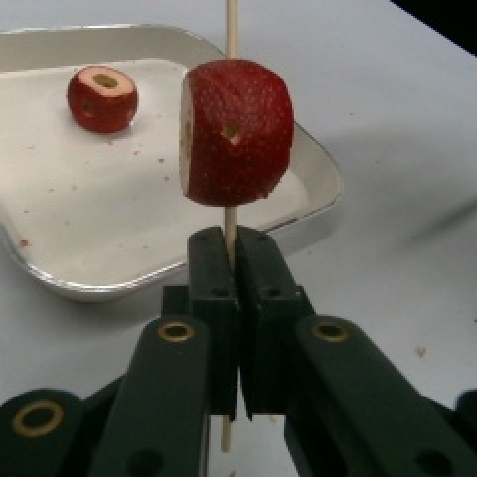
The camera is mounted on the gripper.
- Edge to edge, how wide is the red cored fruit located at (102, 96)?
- 3.0cm
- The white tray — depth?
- 16.7cm
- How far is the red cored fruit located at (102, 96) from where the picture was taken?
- 18.3cm
